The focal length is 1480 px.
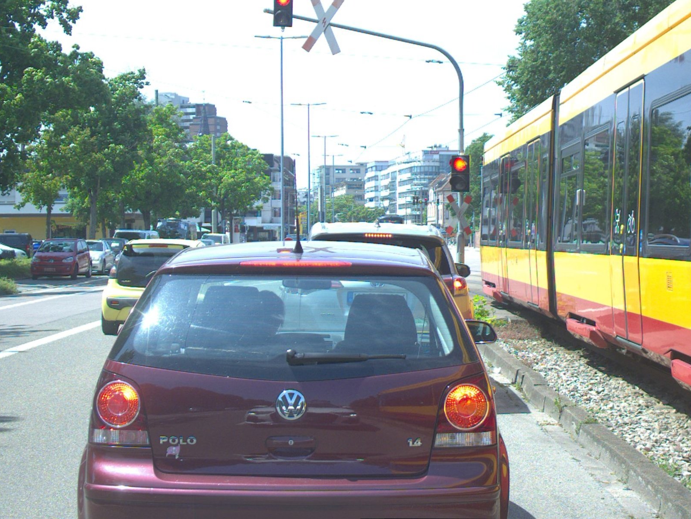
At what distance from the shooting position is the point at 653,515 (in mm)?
8334

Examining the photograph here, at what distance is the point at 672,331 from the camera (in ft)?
40.2

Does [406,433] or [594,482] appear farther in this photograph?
[594,482]

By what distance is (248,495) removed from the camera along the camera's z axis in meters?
5.11

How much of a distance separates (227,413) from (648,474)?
4427 mm

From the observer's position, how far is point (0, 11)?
50.2m

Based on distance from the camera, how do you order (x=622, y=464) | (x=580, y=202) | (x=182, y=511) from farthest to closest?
(x=580, y=202) → (x=622, y=464) → (x=182, y=511)

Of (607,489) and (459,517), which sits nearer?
(459,517)

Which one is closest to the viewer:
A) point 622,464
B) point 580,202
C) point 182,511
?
point 182,511

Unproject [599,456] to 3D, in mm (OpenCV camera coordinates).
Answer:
(1812, 1392, 10531)

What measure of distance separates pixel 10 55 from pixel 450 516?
47971 mm

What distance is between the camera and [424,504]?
5105mm

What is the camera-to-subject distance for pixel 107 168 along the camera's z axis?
71822 mm

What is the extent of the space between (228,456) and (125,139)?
6755cm

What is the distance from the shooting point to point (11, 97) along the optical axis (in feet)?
170

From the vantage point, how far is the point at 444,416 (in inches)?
206

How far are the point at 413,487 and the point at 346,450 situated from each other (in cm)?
27

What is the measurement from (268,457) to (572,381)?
34.1 ft

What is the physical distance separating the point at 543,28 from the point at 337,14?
46.5 m

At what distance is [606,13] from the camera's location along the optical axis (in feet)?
234

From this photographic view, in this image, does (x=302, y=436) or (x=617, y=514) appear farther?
(x=617, y=514)

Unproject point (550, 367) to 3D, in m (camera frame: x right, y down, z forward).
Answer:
(2.31, 1.21, 16.69)

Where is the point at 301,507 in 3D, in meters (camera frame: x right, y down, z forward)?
(-0.15, 0.85, 5.09)
